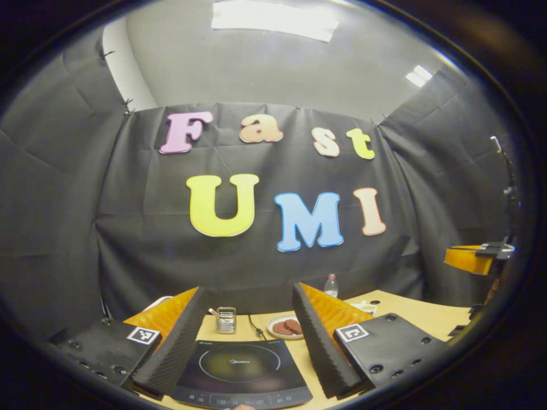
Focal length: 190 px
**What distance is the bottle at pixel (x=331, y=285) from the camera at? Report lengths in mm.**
721 mm.

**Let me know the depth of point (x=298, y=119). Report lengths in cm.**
111.6 cm.

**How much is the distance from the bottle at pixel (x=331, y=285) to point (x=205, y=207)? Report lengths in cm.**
71.3 cm.

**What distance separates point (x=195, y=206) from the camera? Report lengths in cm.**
80.0 cm.

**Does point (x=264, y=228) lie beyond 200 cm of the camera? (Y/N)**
N.

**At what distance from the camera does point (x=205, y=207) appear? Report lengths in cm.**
81.3 cm.

